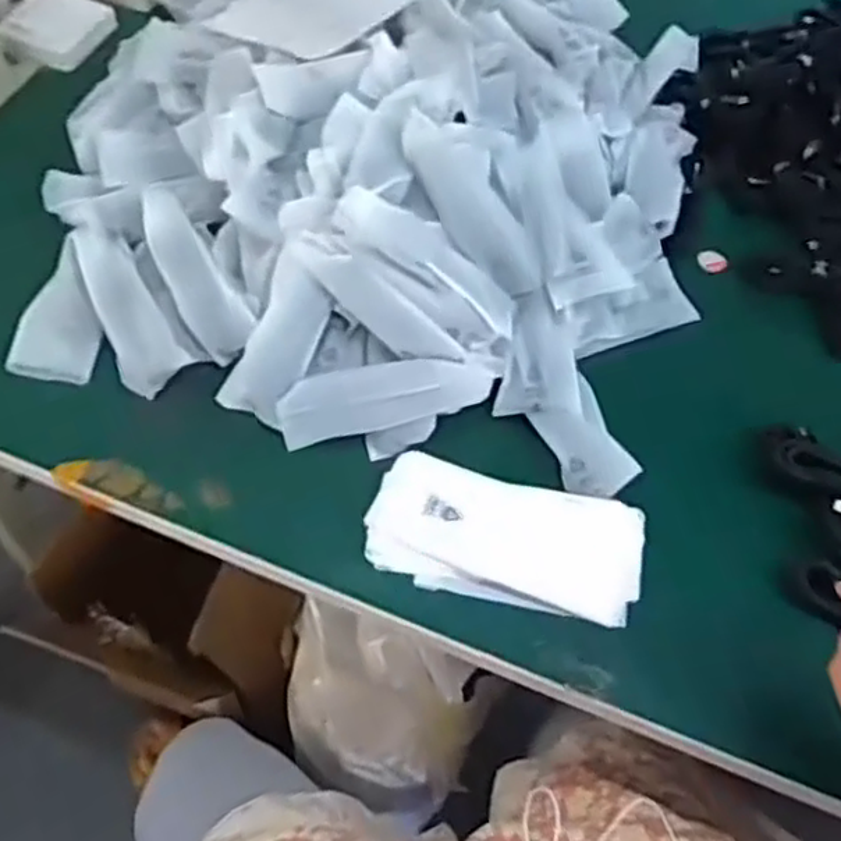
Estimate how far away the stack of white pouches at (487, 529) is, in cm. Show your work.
Opposite edges: (368, 509), (641, 577)
Physical size ≈ 19.3 cm
Size in the image = √((641 − 368)² + (577 − 509)²) = 281 px
Focal length ≈ 890 px
Distance from the camera = focal length × physical size ÷ size in the image = 890 × 19.3 ÷ 281 = 61.1 cm
